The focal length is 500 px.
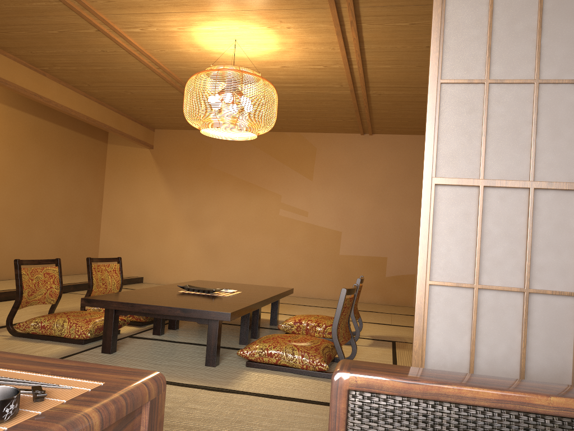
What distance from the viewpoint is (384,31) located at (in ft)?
12.8

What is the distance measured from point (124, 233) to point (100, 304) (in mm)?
5245

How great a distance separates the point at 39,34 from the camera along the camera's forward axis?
175 inches

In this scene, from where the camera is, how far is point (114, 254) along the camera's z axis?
26.7ft

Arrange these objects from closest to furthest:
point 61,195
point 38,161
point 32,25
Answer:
1. point 32,25
2. point 38,161
3. point 61,195

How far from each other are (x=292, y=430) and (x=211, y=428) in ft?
1.12

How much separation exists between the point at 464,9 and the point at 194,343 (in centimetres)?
280

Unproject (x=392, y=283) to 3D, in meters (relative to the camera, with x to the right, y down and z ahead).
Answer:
(1.53, 0.85, 7.23)

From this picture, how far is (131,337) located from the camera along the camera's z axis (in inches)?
148

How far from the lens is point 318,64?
471 centimetres

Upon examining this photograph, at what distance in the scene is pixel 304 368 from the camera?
3.00 meters

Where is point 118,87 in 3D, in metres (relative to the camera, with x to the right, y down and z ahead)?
(-2.01, -1.64, 5.92)

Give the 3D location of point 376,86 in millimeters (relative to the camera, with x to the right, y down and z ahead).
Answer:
(942, -1461, 5239)

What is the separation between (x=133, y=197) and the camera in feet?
26.7

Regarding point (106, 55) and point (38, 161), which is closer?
point (106, 55)

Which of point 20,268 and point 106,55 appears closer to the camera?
point 20,268

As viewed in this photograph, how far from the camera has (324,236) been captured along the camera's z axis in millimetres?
7461

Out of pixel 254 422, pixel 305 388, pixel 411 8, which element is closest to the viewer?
pixel 254 422

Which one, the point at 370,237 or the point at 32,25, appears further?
the point at 370,237

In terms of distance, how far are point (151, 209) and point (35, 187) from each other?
1.85m

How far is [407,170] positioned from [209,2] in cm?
440

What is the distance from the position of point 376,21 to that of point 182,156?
4870mm

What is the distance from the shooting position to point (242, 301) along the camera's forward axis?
353 centimetres
